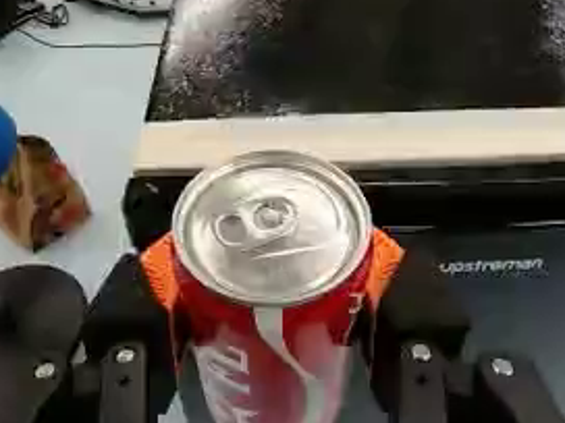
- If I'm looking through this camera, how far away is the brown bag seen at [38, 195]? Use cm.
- 115.6cm, roughly.
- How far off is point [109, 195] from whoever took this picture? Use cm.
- Close to 139.7cm.
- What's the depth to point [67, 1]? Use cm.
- 227.0cm or so.
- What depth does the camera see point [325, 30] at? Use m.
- 0.443m.
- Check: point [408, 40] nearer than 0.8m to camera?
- Yep
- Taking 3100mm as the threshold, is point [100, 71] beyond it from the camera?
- Nope
